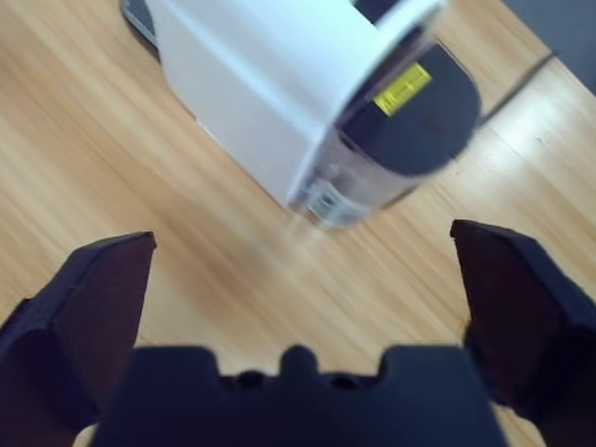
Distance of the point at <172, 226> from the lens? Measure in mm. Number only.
377

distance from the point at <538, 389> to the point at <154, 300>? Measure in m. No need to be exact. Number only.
0.33

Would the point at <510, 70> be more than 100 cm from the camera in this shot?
No.

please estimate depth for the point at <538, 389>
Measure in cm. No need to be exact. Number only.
8

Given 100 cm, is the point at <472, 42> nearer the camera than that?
Yes.

